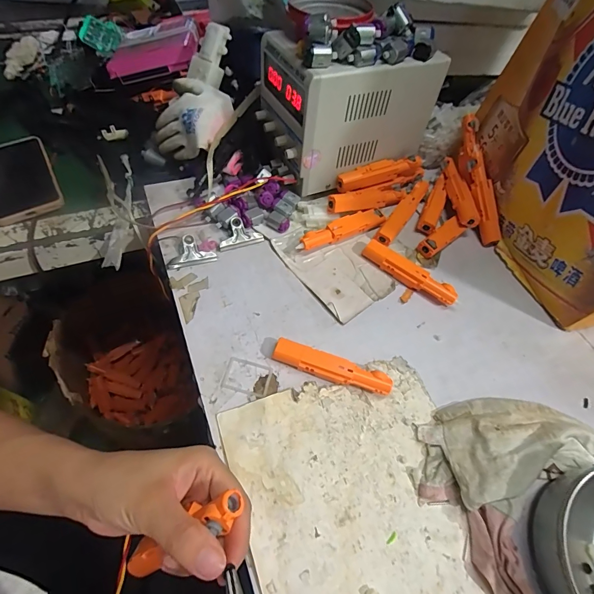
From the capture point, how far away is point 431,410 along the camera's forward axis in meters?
0.364

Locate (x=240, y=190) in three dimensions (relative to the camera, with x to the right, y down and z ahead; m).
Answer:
(-0.071, -0.133, 0.448)

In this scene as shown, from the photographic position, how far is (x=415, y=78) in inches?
15.95

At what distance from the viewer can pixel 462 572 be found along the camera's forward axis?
11.78 inches

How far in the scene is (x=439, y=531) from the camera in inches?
12.30

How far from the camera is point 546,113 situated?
0.381m

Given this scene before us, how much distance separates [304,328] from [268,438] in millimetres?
120

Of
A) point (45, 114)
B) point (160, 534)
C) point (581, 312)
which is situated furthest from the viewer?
point (45, 114)

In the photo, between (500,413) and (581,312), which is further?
(581,312)

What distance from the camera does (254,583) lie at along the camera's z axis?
0.922 feet

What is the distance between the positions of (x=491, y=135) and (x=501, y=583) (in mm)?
479

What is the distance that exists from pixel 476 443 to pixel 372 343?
134 mm

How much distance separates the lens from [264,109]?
0.473m

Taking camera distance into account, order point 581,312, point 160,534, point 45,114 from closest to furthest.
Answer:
point 160,534
point 581,312
point 45,114

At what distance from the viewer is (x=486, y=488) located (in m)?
0.310

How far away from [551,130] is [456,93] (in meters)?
0.304

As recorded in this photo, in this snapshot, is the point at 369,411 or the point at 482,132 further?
the point at 482,132

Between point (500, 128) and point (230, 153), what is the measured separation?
339 mm

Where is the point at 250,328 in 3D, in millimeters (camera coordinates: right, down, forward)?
(-49, 34, 387)

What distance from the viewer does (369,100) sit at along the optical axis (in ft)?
1.323

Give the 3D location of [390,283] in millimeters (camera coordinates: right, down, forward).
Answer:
(113, -16, 435)

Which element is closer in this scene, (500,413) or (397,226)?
(500,413)

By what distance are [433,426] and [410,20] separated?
42.4 cm
